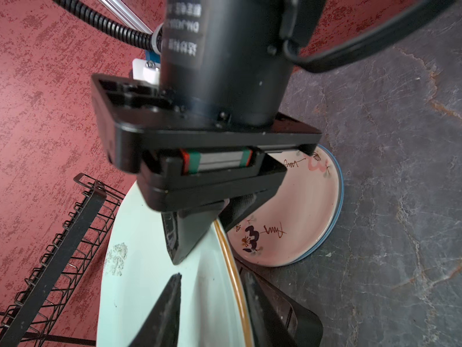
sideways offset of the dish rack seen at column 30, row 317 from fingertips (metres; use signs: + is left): 0.204
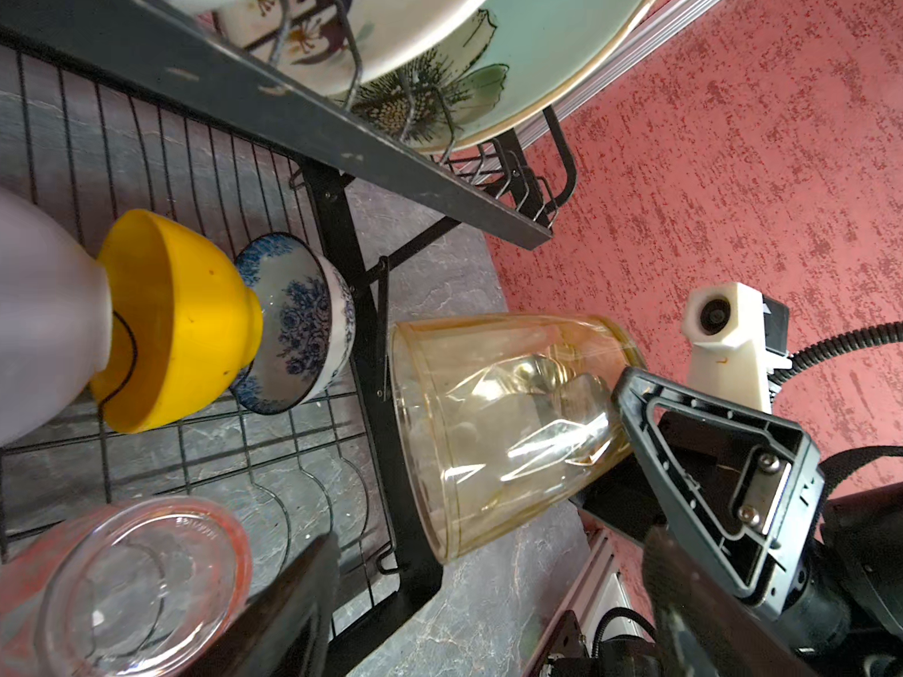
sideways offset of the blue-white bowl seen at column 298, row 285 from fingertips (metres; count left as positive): 0.148
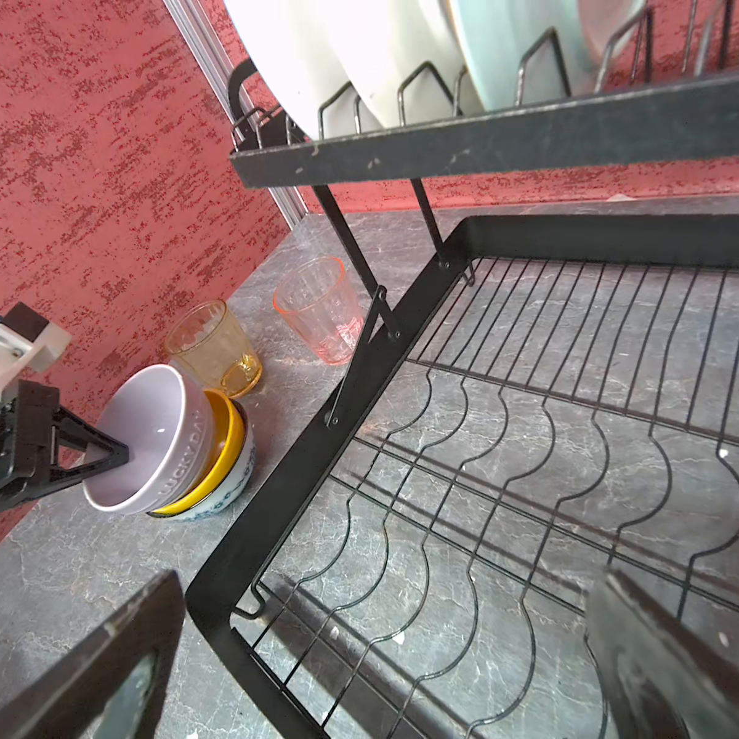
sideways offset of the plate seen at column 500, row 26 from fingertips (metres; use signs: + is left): -0.037
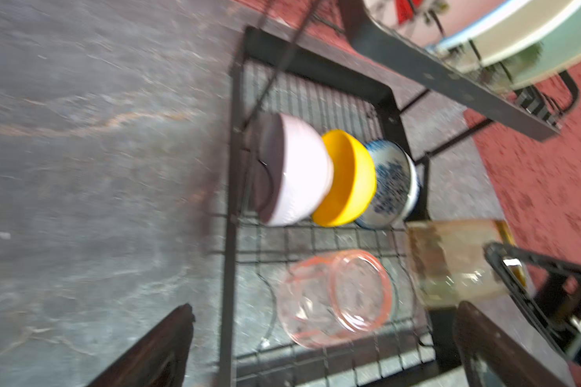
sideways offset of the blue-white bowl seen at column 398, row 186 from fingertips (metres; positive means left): -0.110
